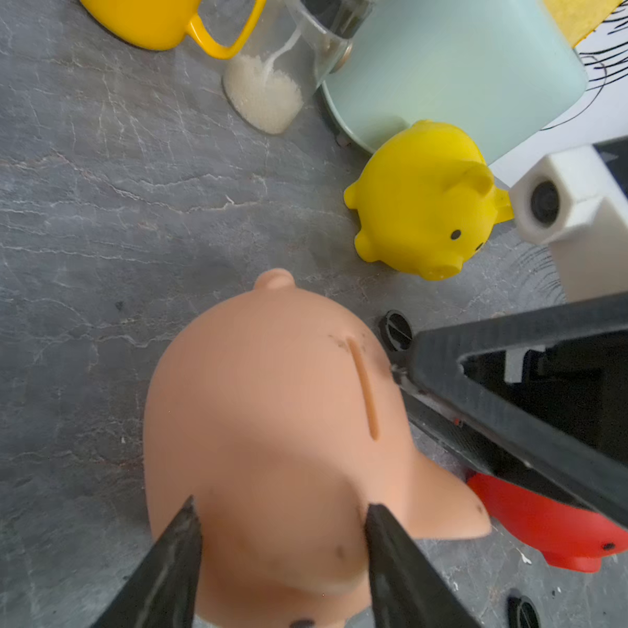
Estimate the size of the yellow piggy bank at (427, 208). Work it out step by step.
Real size ~ 10.9 cm
Endpoints: (373, 156), (473, 254)
Size in pixels = sqrt((473 - 373)**2 + (254 - 156)**2) = 140 px
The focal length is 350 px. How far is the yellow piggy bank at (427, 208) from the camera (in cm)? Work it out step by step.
Depth = focal length * real size / size in pixels = 350 * 10.9 / 140 = 27.2 cm
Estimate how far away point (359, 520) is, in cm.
9.6
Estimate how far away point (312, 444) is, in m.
0.101
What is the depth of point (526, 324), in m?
0.107
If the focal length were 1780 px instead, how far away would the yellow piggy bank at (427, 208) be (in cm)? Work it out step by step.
Depth = focal length * real size / size in pixels = 1780 * 10.9 / 140 = 138.6 cm
